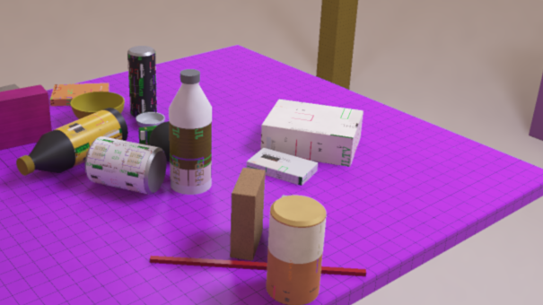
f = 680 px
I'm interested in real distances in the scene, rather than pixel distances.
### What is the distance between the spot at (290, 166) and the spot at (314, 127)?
9.0 centimetres

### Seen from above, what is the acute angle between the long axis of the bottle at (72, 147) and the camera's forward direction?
34 deg

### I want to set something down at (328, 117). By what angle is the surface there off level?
0 deg

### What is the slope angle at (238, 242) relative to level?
90 deg

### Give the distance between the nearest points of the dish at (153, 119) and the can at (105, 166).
15.8 centimetres

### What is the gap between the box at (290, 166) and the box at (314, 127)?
1.0 centimetres

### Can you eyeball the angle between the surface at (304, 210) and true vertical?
90 deg

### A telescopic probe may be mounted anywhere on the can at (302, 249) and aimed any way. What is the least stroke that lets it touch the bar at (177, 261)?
0.5 centimetres

